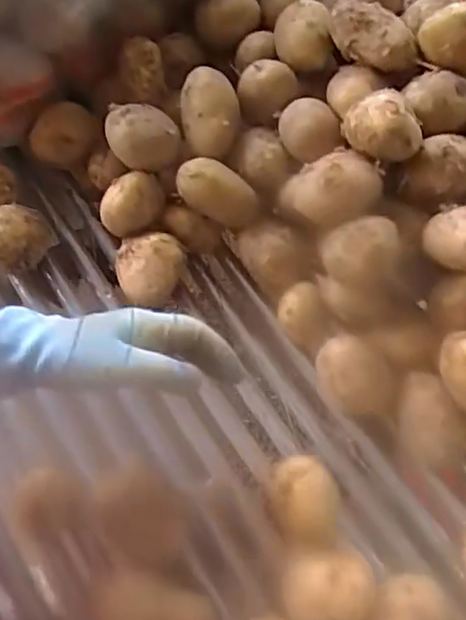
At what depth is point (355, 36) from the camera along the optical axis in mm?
539

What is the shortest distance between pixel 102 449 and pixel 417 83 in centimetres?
41.2

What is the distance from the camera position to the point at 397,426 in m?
0.528

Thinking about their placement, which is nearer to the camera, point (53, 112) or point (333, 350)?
point (333, 350)

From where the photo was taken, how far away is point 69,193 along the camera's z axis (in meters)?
0.632

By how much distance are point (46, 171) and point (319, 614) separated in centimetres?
48.2

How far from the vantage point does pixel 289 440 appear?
1.840ft

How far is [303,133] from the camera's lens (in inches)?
21.83

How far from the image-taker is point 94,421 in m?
0.501

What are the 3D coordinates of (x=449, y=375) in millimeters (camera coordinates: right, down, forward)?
(177, 54, 496)

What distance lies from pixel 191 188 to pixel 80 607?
36.8cm

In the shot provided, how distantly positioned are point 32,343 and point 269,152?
11.22 inches

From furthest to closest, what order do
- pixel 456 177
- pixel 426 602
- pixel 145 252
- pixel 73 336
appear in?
1. pixel 145 252
2. pixel 456 177
3. pixel 426 602
4. pixel 73 336

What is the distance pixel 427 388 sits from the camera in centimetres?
50.9

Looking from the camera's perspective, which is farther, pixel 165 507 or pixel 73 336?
pixel 165 507

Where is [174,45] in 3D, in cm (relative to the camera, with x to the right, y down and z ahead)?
(-6.0, -27.1, 61.4)

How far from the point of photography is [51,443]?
1.662 feet

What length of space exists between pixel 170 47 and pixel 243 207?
0.200 meters

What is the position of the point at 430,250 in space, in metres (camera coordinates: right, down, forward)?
(0.162, -0.049, 0.499)

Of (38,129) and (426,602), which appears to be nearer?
(426,602)

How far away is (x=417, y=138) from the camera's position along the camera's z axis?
1.599ft

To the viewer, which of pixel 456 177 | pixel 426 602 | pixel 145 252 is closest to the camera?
pixel 426 602

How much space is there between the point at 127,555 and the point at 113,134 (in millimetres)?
372
